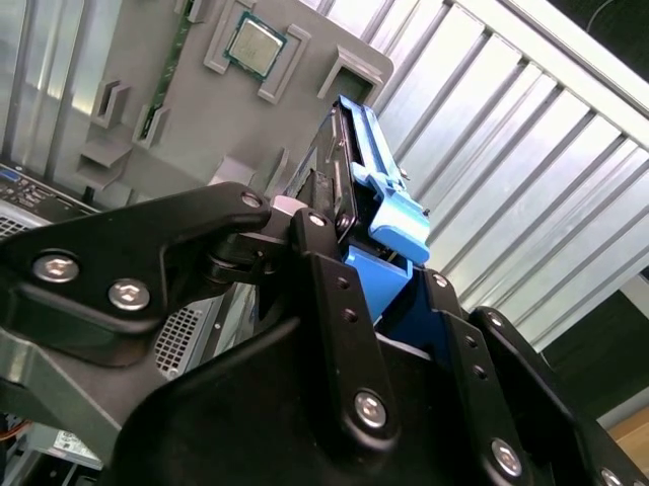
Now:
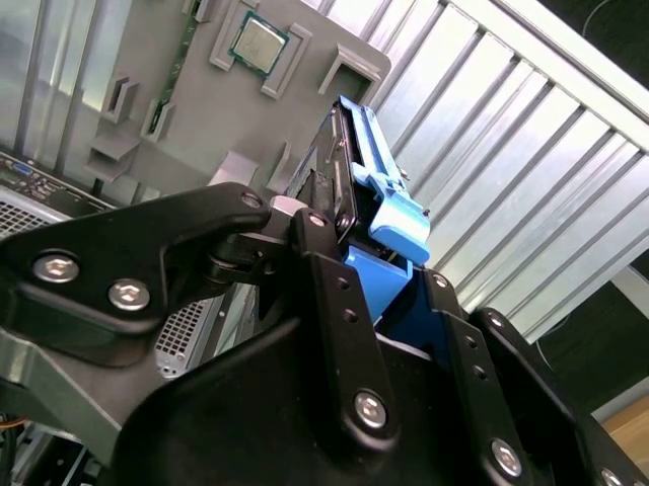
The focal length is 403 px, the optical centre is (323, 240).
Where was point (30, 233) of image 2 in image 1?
on the gripper
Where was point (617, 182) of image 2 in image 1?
[627, 189]
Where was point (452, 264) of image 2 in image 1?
[456, 273]
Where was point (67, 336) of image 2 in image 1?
on the gripper
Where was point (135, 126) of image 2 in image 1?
[126, 131]
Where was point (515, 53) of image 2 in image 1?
[523, 55]
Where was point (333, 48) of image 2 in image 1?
[333, 50]
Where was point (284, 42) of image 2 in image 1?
[282, 43]
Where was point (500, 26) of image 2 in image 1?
[507, 27]
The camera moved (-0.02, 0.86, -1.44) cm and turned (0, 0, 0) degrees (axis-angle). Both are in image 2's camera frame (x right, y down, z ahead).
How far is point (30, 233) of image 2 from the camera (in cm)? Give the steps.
Same point in image 1: it moves with the camera, so can't triangulate
Estimated depth ≈ 6.9 cm
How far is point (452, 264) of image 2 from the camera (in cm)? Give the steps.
Same point in image 1: (456, 273)
Lens distortion: small
Corrected for the turn = (456, 273) rotated by (0, 0, 0) degrees = (456, 273)
Disparity in y = 273 - 264 = 9 px, too small to triangulate
Estimated depth ≈ 44.8 cm
